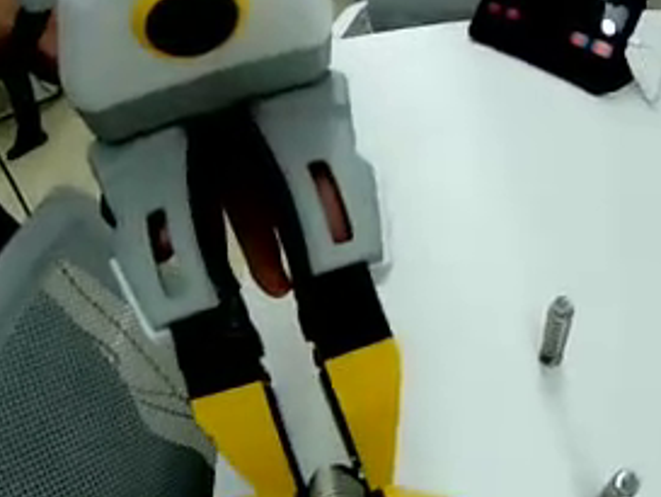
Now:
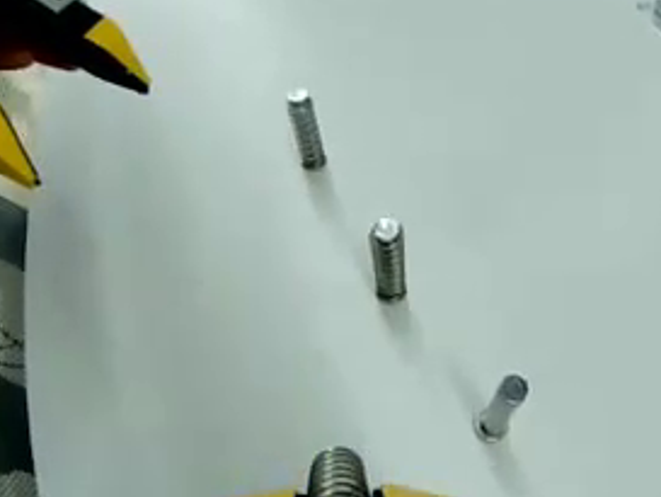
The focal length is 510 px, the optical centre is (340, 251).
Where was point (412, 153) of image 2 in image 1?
[639, 367]
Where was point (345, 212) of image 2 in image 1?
[568, 419]
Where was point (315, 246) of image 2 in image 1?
[535, 450]
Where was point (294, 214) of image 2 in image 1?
[519, 409]
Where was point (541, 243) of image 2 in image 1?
out of view
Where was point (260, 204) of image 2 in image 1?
[487, 389]
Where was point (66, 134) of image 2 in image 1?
hidden
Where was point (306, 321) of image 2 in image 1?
out of view
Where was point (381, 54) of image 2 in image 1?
[620, 237]
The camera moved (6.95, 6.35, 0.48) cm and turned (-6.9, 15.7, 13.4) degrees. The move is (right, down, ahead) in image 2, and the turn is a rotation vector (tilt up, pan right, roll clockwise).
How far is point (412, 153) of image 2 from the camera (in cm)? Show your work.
In image 1: (639, 367)
Lens distortion: too large to triangulate
Estimated depth ≈ 32.3 cm
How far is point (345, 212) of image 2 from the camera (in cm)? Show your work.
In image 1: (568, 419)
Lens distortion: too large to triangulate
Estimated depth ≈ 30.4 cm
